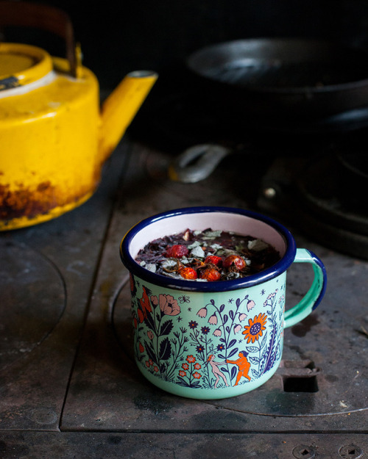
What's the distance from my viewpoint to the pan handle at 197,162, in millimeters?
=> 599 mm
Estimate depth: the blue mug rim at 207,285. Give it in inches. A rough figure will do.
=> 15 in
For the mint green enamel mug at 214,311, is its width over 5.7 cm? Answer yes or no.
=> Yes
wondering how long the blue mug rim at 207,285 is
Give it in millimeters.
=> 86 mm
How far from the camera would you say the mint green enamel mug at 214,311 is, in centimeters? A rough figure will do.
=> 40 cm
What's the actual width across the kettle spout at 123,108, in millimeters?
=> 25 mm
